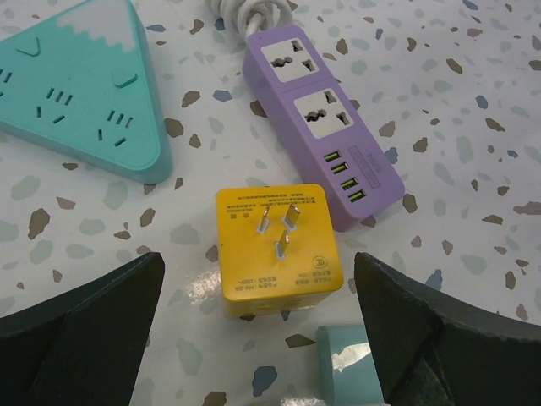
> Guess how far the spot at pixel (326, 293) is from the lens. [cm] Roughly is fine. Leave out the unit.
16
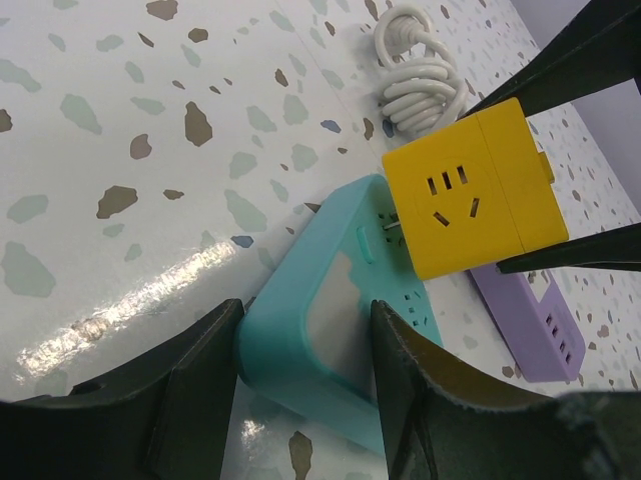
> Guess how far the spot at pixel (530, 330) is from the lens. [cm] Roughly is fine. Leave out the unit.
27
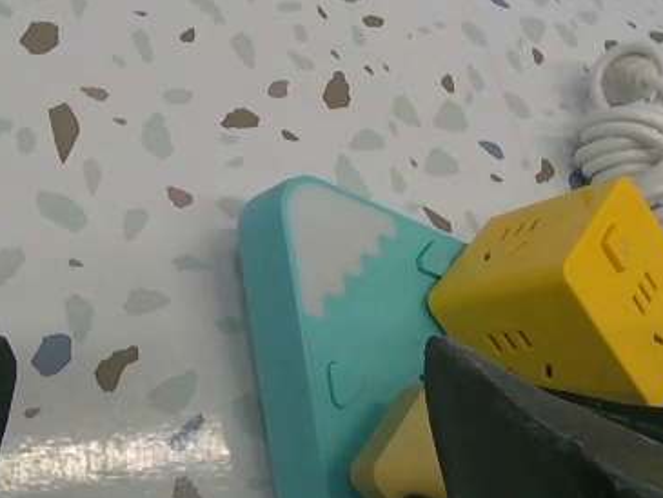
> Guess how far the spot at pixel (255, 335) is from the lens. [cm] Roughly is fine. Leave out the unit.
25
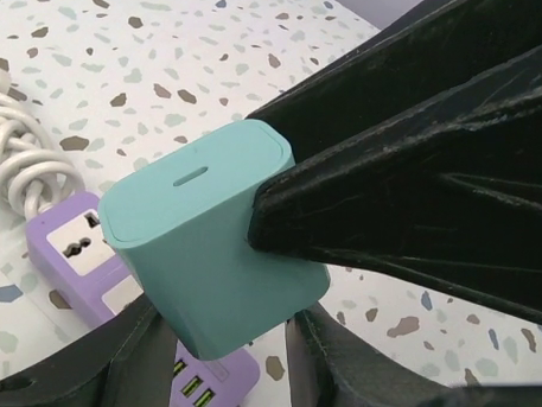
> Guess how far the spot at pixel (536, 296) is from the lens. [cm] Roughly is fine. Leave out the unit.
9
